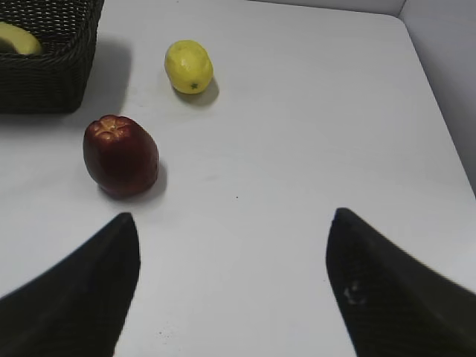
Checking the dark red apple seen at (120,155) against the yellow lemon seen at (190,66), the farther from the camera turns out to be the yellow lemon.
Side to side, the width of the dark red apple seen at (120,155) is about 6.9 centimeters.
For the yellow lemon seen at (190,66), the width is 5.6 centimeters.
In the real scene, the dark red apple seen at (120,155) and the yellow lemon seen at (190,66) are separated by 15.5 centimeters, point to point.
